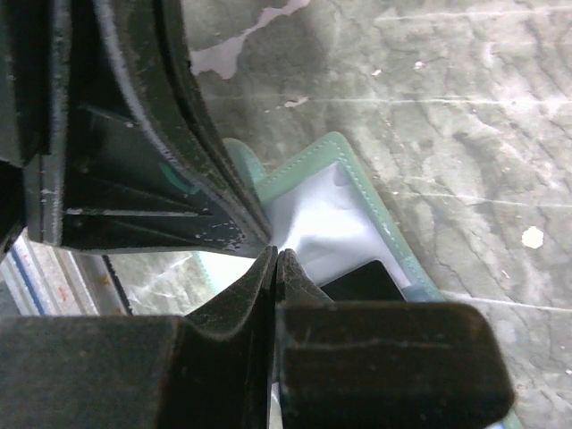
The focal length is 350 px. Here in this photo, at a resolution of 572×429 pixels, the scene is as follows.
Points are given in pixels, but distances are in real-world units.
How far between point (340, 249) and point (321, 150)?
0.146 ft

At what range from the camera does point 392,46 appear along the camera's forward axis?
13.0 cm

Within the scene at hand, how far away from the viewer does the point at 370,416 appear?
1.40 inches

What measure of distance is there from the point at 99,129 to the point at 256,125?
71 mm

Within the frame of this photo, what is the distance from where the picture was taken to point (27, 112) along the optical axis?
0.075 metres

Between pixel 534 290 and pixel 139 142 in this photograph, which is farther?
pixel 534 290

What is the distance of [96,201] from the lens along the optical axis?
4.54 inches

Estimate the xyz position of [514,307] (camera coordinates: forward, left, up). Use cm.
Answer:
(13.6, -8.6, -3.7)

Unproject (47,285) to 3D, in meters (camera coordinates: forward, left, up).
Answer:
(0.257, 0.181, -0.055)

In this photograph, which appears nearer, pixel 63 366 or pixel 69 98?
pixel 63 366

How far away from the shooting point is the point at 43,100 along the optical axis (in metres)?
0.080

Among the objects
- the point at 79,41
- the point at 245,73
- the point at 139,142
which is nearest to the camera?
the point at 79,41

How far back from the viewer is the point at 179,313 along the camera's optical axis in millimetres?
210

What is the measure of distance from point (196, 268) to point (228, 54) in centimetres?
11.2

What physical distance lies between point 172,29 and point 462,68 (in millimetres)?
97

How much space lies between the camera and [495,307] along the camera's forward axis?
0.138 metres

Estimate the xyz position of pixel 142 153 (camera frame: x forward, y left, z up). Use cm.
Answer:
(11.2, 4.8, 1.9)

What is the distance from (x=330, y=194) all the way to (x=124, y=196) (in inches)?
3.20

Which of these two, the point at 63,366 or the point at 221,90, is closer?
the point at 63,366

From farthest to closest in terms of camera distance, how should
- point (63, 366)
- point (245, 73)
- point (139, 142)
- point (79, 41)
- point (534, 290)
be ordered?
point (245, 73) → point (534, 290) → point (139, 142) → point (79, 41) → point (63, 366)

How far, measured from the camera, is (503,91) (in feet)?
0.394

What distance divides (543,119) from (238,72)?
12.0 cm

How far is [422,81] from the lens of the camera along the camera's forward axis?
129 mm
